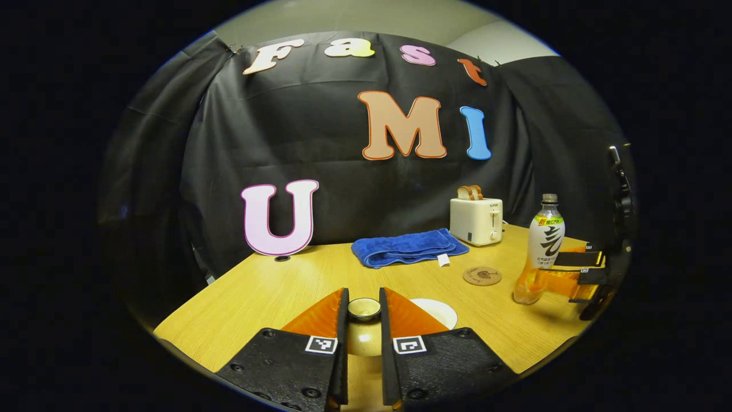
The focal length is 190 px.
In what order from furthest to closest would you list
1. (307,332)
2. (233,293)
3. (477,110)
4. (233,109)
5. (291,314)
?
1. (477,110)
2. (233,109)
3. (233,293)
4. (291,314)
5. (307,332)

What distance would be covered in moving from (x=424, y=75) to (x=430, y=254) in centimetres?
88.9

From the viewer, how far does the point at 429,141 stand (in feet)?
2.214

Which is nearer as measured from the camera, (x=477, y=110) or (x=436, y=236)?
(x=436, y=236)

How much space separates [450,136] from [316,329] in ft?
2.833

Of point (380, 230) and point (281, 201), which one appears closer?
point (281, 201)

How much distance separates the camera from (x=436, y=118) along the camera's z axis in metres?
0.656

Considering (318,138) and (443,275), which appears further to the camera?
(318,138)

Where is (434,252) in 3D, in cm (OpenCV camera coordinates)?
(20.2, 14.4, 49.7)

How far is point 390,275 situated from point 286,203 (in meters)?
0.486

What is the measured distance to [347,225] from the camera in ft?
2.312

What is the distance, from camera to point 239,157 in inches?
23.15

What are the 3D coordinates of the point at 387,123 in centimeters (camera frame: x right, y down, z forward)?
(8.4, -36.6, 62.1)

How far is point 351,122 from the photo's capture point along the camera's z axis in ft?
2.051

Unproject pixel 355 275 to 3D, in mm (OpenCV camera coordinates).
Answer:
(-24, 184, 422)

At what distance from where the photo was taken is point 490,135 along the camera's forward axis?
2.388ft

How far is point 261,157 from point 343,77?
0.513 meters

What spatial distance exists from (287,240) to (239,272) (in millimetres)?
227

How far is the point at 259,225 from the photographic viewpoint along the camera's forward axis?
591 mm

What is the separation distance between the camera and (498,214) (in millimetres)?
509

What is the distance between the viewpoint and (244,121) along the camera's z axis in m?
0.566

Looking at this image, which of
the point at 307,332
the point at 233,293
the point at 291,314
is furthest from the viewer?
the point at 233,293

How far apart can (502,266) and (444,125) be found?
673mm
